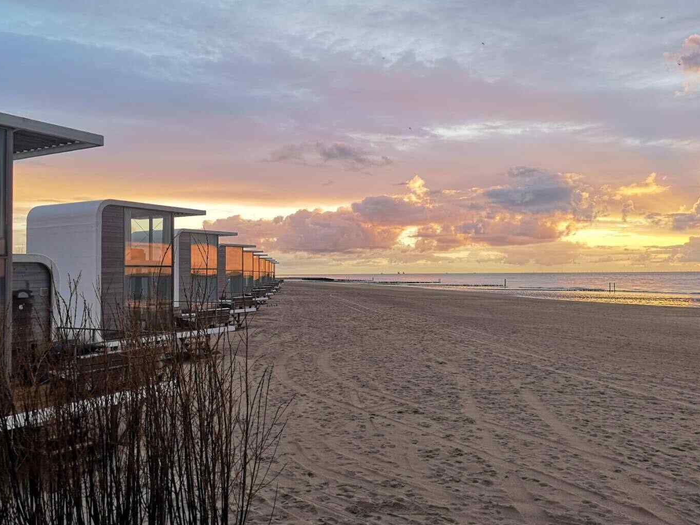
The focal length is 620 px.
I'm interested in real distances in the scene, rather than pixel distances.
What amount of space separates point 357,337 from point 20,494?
1272 centimetres

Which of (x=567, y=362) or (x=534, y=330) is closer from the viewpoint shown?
(x=567, y=362)

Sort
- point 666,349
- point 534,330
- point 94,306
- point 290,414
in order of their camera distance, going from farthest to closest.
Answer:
1. point 534,330
2. point 666,349
3. point 94,306
4. point 290,414

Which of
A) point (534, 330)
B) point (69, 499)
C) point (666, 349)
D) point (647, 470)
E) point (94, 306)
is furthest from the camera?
point (534, 330)

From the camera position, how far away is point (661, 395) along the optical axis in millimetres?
8721

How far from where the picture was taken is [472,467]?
549 cm

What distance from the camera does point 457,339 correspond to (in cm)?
1518

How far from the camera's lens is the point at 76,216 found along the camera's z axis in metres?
11.6

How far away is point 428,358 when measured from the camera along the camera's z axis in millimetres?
11838

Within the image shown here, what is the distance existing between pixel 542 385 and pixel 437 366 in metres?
2.09

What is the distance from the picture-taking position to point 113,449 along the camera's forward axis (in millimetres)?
2915

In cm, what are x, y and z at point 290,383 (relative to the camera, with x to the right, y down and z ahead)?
(-88, 177, 917)

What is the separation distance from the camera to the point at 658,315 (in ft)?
81.6

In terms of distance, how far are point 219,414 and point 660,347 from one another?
1379 cm

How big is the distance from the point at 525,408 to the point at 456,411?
0.89 metres

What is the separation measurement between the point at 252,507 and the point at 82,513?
1.89 m

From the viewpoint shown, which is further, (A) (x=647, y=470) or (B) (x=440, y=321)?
(B) (x=440, y=321)

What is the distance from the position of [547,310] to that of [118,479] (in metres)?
26.5

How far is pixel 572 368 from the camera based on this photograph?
10959 mm

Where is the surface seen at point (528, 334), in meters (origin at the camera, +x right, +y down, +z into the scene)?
(4.69, 1.90, 16.67)

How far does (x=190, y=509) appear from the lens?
2.94 meters

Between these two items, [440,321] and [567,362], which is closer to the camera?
[567,362]

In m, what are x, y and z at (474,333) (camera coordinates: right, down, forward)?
(3.31, 1.89, 16.76)
